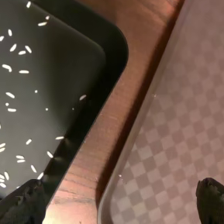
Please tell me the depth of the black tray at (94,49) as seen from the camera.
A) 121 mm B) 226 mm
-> B
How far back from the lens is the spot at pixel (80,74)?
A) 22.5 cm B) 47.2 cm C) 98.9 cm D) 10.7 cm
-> A
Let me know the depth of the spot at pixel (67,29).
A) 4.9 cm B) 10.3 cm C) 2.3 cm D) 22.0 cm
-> D
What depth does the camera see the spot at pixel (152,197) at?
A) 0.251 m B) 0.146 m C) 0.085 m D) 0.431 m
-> A
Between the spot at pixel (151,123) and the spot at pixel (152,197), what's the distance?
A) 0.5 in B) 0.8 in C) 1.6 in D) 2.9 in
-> D
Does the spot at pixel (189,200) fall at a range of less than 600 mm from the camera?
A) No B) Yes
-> B
